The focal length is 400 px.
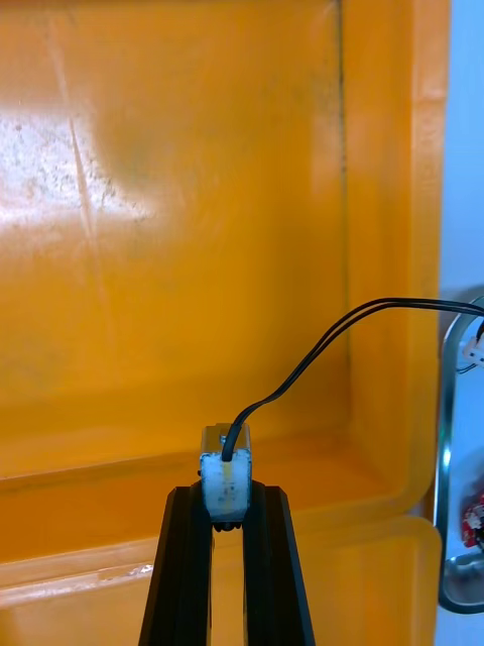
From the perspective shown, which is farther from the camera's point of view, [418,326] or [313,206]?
[313,206]

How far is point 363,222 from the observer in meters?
0.227

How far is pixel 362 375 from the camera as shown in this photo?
25.7 centimetres

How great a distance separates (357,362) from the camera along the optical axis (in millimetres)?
262

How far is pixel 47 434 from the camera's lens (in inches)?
10.12

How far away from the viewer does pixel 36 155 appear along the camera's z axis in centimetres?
21.5

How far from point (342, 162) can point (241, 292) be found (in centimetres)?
9.8

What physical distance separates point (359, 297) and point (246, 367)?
0.085m

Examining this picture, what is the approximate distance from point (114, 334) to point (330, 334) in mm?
138

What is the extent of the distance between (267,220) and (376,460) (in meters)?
0.161

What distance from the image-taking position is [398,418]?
8.45 inches

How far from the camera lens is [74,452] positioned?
262 millimetres

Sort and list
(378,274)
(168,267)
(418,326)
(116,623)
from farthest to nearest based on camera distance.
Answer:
(116,623)
(168,267)
(378,274)
(418,326)

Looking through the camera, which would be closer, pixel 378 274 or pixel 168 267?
pixel 378 274

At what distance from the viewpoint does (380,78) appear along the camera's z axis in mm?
188

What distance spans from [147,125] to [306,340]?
0.160 meters

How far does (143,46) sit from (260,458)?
0.252 m

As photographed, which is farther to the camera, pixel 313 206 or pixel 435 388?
pixel 313 206

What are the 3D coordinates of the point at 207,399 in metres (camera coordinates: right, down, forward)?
(-0.017, 0.057, 0.264)

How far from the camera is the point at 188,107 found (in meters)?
0.218

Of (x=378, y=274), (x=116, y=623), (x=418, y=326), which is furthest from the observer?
(x=116, y=623)

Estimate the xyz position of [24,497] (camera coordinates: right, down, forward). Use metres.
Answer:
(-0.131, 0.116, 0.248)

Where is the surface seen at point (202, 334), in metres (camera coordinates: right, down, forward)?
(-0.019, 0.013, 0.252)
